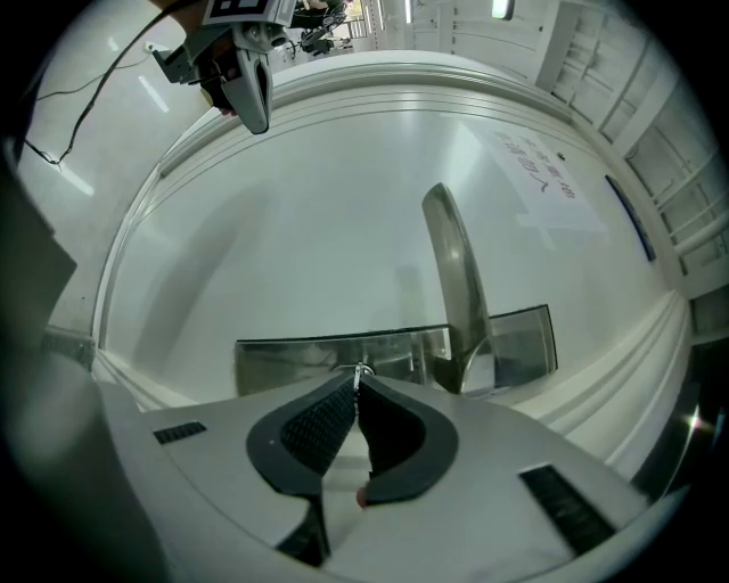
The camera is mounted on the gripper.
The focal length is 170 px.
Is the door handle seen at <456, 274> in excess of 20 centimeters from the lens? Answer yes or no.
No
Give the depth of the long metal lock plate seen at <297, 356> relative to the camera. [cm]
About 14 centimeters.
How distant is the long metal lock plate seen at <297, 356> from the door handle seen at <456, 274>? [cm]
Straight line: 14 centimeters.
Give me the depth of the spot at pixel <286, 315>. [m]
About 0.16 meters.
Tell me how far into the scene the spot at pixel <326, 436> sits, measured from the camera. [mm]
It's about 67 millimeters away.
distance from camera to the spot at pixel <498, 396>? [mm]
113 millimeters or so.
